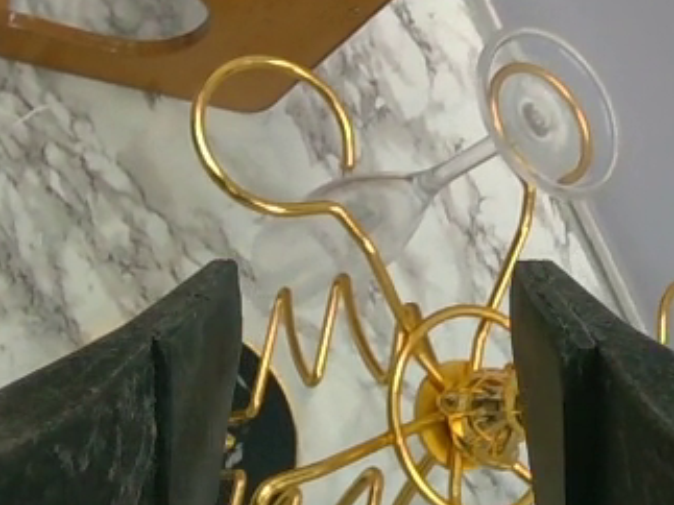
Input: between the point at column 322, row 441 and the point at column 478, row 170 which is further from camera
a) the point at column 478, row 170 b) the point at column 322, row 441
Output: a) the point at column 478, row 170
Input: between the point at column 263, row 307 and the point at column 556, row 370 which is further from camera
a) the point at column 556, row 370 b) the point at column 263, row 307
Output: b) the point at column 263, row 307
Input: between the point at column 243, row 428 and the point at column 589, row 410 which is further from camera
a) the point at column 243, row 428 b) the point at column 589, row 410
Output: a) the point at column 243, row 428
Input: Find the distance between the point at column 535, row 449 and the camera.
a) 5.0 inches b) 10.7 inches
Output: a) 5.0 inches
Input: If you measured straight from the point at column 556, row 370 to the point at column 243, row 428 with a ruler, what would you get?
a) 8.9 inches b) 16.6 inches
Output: b) 16.6 inches
